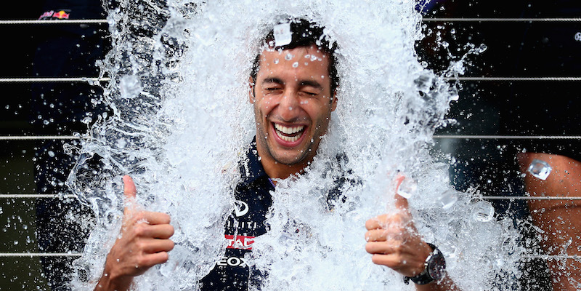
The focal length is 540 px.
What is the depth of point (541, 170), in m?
2.58
